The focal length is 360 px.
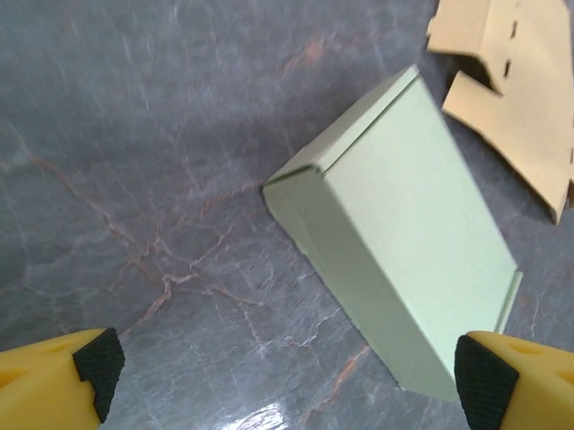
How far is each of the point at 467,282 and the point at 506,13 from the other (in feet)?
0.84

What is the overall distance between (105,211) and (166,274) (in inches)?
1.31

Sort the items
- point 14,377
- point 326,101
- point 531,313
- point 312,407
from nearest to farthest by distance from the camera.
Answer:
1. point 14,377
2. point 312,407
3. point 326,101
4. point 531,313

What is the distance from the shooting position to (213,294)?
0.15 m

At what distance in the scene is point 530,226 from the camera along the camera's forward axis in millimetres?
352

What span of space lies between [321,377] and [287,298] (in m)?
0.04

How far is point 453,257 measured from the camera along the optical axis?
18.7 centimetres

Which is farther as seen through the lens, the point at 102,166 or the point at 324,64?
the point at 324,64

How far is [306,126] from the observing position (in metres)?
0.20

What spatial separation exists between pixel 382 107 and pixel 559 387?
0.14 meters

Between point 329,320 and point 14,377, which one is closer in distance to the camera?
point 14,377

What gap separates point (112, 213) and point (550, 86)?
0.41 meters

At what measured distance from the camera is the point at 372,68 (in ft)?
0.78

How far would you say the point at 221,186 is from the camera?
16.1 cm

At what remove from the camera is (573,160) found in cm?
37.2

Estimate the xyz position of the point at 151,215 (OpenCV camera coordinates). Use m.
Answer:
(-0.054, 0.000, 0.141)

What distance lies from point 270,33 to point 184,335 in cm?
15.7

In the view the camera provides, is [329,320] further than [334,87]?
No

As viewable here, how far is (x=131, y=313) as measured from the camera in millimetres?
131

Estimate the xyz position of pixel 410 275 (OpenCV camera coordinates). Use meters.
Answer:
(0.057, 0.028, 0.164)

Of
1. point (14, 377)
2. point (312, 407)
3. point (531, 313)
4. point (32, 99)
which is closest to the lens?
point (14, 377)

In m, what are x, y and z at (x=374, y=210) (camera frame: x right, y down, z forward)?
(0.038, -0.002, 0.155)

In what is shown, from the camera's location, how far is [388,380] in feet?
0.67
